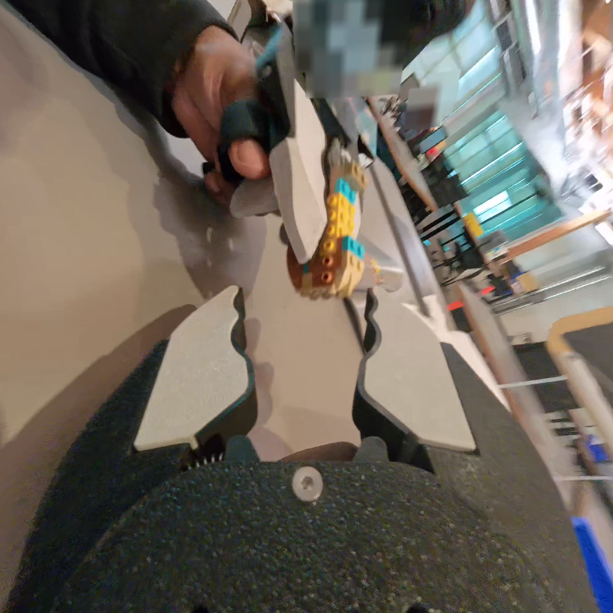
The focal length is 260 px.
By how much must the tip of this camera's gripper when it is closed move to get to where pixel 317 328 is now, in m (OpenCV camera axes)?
(0.011, 0.032, 0.112)

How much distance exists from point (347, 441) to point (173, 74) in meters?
0.314

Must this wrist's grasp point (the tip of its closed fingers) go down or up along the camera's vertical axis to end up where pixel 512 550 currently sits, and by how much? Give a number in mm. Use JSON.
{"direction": "down", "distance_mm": 49}

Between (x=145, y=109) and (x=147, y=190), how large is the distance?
3.20 inches

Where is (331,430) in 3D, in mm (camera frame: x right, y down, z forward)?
(21, 102, 213)

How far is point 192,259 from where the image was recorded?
18.8cm

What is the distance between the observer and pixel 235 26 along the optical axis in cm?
32.1

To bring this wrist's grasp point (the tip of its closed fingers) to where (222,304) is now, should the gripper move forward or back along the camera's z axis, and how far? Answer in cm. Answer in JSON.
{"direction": "back", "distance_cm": 3.5}

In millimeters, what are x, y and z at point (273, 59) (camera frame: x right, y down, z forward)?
(-16, -116, 120)

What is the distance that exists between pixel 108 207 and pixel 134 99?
0.374 ft

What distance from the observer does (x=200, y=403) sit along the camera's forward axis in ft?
0.224

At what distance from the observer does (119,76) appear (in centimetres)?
19.2

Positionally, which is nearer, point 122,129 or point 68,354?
point 68,354

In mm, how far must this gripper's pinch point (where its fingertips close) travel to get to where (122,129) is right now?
189

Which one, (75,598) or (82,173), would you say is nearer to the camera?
(75,598)

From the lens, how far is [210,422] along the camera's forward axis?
6.4 centimetres

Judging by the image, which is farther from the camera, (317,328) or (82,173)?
(317,328)

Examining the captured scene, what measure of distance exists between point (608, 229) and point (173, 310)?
285.39 inches

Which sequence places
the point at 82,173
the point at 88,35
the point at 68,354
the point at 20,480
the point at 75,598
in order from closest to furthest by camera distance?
the point at 75,598, the point at 20,480, the point at 68,354, the point at 82,173, the point at 88,35

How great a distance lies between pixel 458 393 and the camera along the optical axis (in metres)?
0.072

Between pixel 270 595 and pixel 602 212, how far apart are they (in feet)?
22.483

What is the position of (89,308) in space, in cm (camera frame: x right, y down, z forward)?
(-11.2, 0.1, 13.3)

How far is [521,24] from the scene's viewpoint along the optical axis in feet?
13.101

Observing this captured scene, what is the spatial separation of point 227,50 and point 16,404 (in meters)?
0.225

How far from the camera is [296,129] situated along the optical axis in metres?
0.119

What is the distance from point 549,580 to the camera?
0.042 m

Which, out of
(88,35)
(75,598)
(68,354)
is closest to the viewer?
(75,598)
